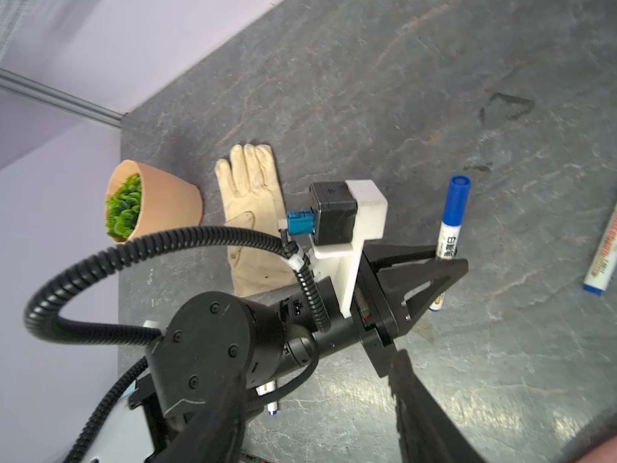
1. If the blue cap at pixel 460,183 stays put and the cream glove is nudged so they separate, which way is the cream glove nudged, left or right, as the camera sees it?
left
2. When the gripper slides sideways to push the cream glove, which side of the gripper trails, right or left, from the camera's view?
right
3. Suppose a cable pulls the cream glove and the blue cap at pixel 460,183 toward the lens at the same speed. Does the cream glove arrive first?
no
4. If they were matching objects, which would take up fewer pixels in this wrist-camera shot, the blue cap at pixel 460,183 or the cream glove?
the cream glove
